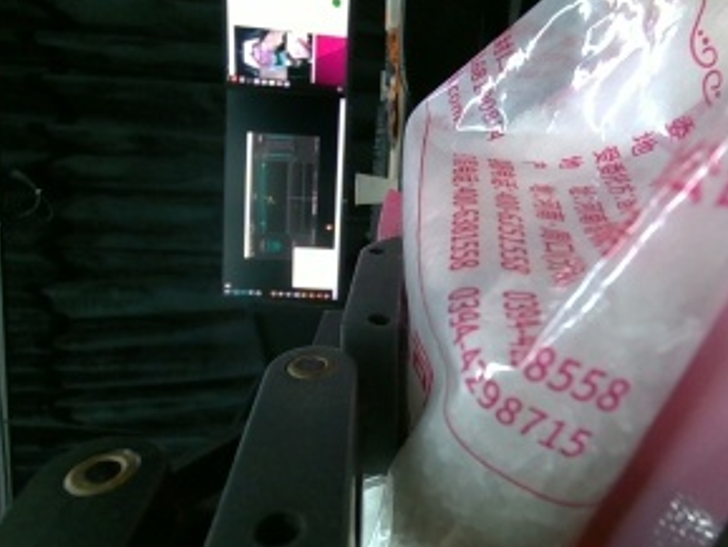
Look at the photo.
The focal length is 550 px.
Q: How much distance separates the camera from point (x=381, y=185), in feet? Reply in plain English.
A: 4.7 ft, roughly.
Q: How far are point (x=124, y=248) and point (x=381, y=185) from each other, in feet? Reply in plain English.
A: My estimate is 4.6 ft.
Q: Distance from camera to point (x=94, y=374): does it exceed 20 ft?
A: No
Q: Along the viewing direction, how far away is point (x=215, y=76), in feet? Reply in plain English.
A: It's 7.5 ft away.
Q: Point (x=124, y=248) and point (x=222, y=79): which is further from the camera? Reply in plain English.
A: Looks like point (x=124, y=248).
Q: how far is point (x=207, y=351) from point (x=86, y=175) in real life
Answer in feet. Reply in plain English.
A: Around 2.8 ft.
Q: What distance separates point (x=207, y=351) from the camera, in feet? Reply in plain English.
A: It's roughly 8.0 ft from the lens.
